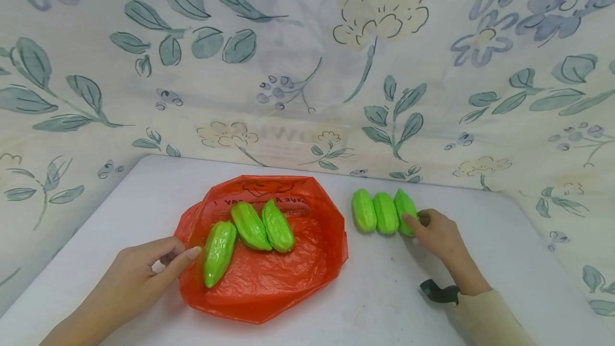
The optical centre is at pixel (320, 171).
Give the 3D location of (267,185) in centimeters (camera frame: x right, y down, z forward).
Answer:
(-10.5, 3.1, 45.8)

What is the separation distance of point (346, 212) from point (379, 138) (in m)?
0.202

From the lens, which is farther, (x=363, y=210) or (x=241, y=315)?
(x=363, y=210)

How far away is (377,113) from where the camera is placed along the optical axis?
0.467 metres

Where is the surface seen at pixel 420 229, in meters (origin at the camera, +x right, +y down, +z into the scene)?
(0.195, 0.125, 0.454)

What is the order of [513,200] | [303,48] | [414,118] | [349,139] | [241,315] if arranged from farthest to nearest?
[513,200], [349,139], [414,118], [303,48], [241,315]

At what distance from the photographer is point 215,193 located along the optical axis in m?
0.393

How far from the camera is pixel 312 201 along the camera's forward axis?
0.496 meters

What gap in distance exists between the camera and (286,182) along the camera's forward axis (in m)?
0.466

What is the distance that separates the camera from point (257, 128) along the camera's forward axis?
0.506m

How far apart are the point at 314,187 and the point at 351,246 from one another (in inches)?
6.28

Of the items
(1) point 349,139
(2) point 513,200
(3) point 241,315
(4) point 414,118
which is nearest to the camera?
(3) point 241,315

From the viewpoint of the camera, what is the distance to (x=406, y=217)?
0.496m

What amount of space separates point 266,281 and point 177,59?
0.450m

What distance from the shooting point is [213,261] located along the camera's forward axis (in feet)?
1.257

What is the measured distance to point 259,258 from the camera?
439mm

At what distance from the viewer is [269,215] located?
461mm

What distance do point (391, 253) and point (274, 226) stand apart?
0.253 m

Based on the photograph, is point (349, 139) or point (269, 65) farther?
point (349, 139)

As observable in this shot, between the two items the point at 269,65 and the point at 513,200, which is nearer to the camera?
the point at 269,65

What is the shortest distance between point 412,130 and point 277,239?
14.59 inches

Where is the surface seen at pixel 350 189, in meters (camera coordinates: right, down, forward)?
(0.078, 0.051, 0.616)

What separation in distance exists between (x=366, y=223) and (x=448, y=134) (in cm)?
27.6
